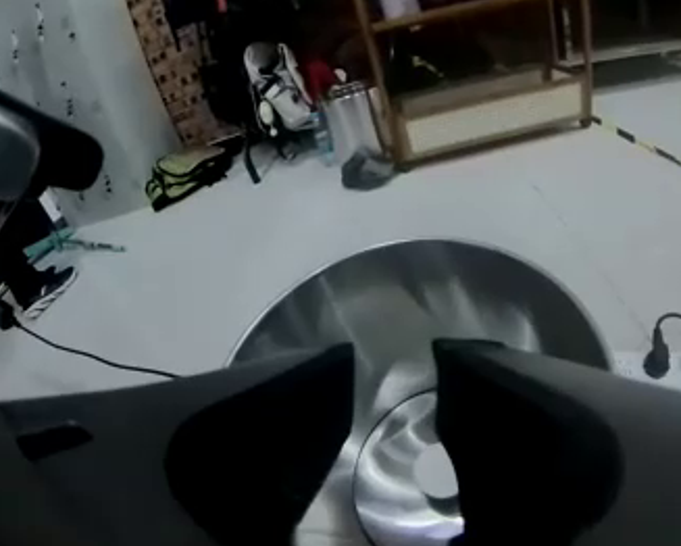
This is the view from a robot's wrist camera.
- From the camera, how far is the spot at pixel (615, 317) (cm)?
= 36.7
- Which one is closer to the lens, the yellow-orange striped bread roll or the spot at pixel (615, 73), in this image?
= yellow-orange striped bread roll not visible
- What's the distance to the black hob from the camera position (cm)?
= no black hob in view
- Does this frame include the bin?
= yes
